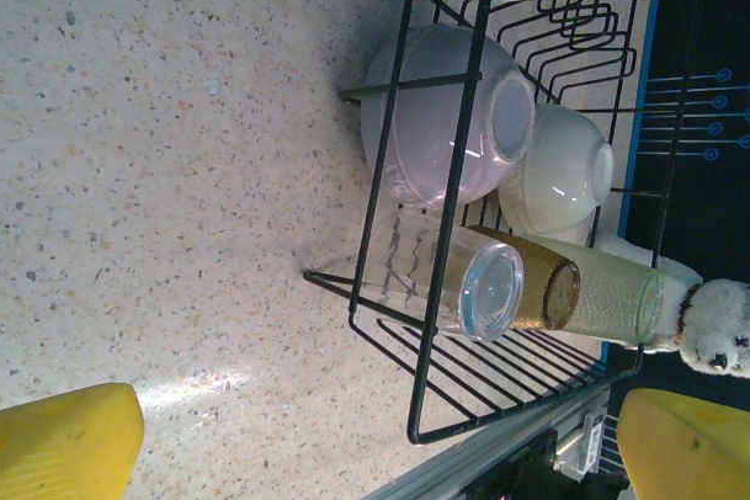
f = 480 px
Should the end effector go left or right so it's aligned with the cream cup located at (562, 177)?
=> Right
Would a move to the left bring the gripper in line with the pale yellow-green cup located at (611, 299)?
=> No
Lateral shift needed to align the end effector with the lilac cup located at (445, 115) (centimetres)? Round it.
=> Right: 3 centimetres
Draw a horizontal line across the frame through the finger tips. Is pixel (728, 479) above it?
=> No
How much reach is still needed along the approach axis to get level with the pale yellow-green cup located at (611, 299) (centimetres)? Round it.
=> 22 centimetres
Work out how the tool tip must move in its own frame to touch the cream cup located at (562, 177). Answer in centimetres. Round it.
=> Right: 14 centimetres, down: 5 centimetres, forward: 28 centimetres
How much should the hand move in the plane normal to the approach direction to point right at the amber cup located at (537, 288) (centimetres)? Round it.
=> Right: 10 centimetres, down: 9 centimetres
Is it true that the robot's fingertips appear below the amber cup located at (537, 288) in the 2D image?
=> Yes
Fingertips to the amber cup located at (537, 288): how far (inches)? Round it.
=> 9 inches
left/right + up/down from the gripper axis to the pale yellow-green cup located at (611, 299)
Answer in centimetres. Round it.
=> Right: 17 centimetres, down: 13 centimetres
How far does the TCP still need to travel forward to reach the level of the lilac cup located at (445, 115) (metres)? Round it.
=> 0.18 metres
